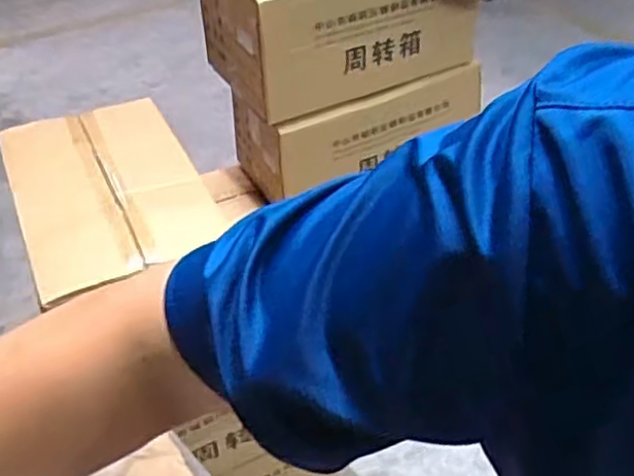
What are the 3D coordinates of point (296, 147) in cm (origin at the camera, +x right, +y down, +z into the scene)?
(-3.3, -15.0, 116.7)

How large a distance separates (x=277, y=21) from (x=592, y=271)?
89.3 centimetres

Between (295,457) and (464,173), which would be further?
(295,457)

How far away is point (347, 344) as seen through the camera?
26.1cm

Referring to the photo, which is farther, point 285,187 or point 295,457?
point 285,187

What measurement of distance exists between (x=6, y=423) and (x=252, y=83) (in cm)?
86.0

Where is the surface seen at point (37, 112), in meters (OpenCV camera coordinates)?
(-1.028, -0.465, 2.649)

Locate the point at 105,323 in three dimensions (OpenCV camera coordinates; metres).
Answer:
(-0.096, 0.038, 0.335)

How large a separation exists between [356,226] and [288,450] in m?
0.103

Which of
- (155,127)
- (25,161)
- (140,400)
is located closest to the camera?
(140,400)

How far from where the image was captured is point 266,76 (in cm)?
108.0

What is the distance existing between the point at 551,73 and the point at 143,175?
3.594 ft

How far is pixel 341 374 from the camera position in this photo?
0.881 ft

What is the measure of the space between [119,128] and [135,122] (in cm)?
2.8

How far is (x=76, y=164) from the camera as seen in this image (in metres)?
1.080

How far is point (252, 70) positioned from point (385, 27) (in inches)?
8.85

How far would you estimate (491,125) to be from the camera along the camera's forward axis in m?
0.234

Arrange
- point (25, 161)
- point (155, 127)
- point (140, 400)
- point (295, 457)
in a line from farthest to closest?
point (155, 127) → point (25, 161) → point (140, 400) → point (295, 457)

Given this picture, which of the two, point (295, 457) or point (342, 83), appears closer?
point (295, 457)

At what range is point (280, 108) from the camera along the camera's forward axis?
1116 mm

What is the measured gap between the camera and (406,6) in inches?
43.26

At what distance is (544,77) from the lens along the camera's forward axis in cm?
22.4

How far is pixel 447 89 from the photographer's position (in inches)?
49.66
